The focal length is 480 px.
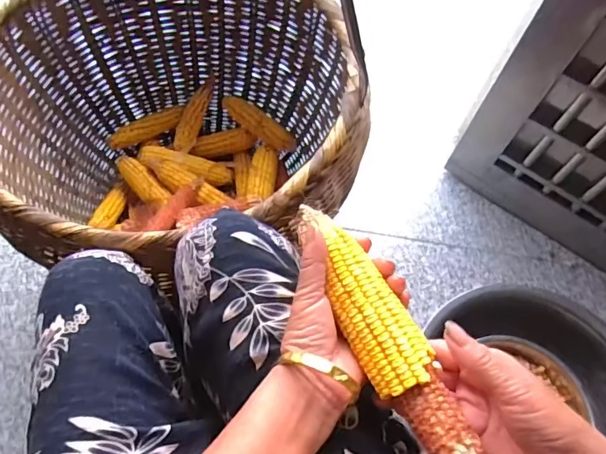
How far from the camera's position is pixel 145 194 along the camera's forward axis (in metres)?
0.801

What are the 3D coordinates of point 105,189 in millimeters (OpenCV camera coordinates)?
(-358, -69, 853)

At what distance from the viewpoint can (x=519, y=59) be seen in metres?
0.708

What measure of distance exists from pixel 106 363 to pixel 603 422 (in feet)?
2.392

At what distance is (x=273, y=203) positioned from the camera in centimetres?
49.8

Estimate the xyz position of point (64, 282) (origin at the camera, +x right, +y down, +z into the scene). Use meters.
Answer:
(-0.204, 0.047, 0.400)

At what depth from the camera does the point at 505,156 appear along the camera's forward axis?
0.854 meters

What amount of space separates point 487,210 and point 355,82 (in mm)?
490

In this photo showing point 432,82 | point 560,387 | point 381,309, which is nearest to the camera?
point 381,309

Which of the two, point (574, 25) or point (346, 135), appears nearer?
point (346, 135)

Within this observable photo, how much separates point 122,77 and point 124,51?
0.046 metres

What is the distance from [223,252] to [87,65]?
0.556 metres

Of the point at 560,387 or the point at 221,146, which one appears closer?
the point at 560,387

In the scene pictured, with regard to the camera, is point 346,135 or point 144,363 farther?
point 346,135

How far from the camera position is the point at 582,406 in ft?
2.387

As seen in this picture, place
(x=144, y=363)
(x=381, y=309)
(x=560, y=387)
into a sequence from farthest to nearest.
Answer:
(x=560, y=387)
(x=144, y=363)
(x=381, y=309)

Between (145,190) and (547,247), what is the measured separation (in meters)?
0.728

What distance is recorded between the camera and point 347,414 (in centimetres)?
36.0

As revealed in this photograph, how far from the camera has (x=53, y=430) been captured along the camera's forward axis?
0.353 meters

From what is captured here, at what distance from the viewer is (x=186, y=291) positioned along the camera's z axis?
417 mm

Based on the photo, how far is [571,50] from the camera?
0.655 metres

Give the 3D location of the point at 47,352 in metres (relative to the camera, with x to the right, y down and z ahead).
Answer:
(-0.207, 0.102, 0.380)

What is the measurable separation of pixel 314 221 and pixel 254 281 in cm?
7.0
